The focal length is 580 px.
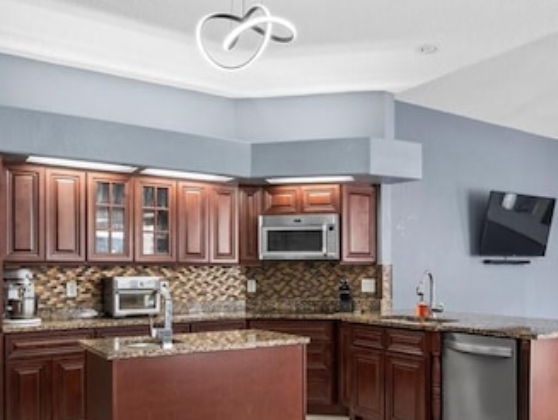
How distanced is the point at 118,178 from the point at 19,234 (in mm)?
901

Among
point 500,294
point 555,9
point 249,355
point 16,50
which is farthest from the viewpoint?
point 500,294

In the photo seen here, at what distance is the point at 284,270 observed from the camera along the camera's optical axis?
18.9 feet

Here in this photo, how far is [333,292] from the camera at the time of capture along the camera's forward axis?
5677 millimetres

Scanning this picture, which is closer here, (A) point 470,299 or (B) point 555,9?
(B) point 555,9

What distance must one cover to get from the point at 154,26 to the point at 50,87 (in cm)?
111

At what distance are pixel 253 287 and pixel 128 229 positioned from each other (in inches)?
54.4

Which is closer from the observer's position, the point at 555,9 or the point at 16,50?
the point at 555,9

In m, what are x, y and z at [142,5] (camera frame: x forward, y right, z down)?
(4.14, -0.89, -1.32)

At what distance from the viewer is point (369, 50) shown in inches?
190

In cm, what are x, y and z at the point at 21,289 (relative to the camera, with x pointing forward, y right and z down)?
(448, -191, 61)

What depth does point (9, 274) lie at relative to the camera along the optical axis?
4592mm

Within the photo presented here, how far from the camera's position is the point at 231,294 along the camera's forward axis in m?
5.69

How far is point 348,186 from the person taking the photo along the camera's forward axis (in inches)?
216

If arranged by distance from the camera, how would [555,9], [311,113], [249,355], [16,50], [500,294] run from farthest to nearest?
[500,294] > [311,113] > [16,50] > [555,9] > [249,355]

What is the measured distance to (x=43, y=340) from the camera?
428cm

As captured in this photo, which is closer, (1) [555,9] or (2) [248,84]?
(1) [555,9]

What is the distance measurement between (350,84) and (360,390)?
9.10ft

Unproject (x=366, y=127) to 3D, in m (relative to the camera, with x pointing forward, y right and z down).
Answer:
(5.61, 0.84, -0.77)

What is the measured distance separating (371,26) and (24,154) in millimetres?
2657

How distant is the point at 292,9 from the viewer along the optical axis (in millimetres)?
4150

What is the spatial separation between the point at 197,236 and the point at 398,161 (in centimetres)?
192

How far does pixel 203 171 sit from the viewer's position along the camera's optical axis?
5117 mm
